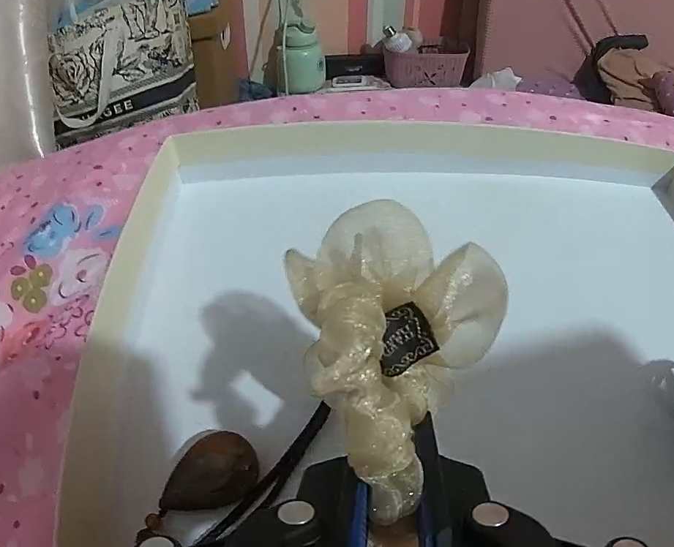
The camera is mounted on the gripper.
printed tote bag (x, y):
[121, 63]
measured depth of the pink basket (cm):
93.9
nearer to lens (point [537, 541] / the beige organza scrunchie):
point [537, 541]
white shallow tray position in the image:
[421, 159]
